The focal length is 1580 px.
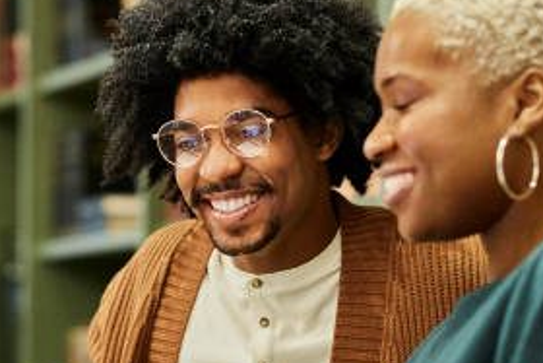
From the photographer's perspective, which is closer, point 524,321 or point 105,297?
point 524,321

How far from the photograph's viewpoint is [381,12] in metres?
2.66

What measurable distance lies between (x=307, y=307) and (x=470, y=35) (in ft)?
2.53

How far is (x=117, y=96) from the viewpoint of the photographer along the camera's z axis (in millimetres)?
2119

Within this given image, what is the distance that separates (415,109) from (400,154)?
41 mm

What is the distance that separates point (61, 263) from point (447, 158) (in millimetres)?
3242

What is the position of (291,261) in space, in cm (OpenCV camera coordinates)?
(3, 10, 201)

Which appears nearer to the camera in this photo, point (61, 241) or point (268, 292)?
point (268, 292)

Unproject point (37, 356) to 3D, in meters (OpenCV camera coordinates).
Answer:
(-0.65, 0.49, 4.37)

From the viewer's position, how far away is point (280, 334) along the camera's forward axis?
1.97 meters

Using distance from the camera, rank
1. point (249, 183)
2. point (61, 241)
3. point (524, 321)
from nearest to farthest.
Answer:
point (524, 321) → point (249, 183) → point (61, 241)

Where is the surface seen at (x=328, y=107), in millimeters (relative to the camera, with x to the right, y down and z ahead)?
(72, -92, 1985)

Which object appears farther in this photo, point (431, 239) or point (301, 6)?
point (301, 6)

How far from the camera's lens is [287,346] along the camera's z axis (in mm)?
1954

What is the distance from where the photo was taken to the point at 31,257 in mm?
4343

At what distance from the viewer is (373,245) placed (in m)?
1.97

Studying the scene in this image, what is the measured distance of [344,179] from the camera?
2172 millimetres

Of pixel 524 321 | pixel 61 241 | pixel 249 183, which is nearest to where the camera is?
pixel 524 321

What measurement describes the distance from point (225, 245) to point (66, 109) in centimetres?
252

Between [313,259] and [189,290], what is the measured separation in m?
0.17

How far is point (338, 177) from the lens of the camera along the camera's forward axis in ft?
6.96

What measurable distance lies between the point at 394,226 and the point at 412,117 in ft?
2.35

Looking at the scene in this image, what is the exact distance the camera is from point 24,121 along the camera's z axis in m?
4.46
